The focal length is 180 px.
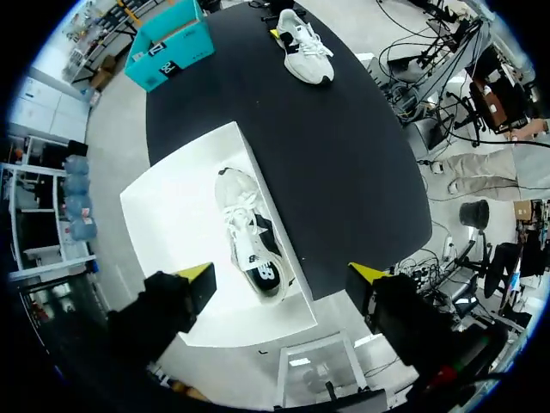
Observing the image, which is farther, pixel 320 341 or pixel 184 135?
pixel 320 341

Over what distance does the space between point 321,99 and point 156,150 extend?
48.4cm

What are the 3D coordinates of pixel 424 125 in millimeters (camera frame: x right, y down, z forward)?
(906, -484, 777)

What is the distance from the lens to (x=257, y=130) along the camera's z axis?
0.410 m

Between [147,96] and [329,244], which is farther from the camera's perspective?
[147,96]

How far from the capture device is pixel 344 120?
39.6 centimetres

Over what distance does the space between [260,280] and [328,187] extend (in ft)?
0.829

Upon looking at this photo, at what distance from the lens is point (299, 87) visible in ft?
1.323

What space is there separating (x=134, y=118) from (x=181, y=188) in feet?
5.209

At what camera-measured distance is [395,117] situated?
38.6 cm

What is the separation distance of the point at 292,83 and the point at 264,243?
15.89 inches

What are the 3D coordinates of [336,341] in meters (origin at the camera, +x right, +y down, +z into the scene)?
(0.457, 1.094, 1.073)

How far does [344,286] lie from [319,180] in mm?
269

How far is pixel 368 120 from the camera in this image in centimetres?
39.2

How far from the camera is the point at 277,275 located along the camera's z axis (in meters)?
0.364

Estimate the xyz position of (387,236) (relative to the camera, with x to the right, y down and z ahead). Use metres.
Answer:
(0.269, 0.083, 0.388)

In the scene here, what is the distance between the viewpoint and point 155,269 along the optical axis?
0.325 metres

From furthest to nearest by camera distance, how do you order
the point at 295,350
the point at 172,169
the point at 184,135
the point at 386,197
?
the point at 295,350 > the point at 184,135 > the point at 386,197 > the point at 172,169

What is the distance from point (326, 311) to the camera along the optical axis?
1.150 meters

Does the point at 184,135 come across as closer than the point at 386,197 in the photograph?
No

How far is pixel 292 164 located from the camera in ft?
1.327

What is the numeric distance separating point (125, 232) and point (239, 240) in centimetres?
172.1

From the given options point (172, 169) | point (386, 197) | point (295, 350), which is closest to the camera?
point (172, 169)
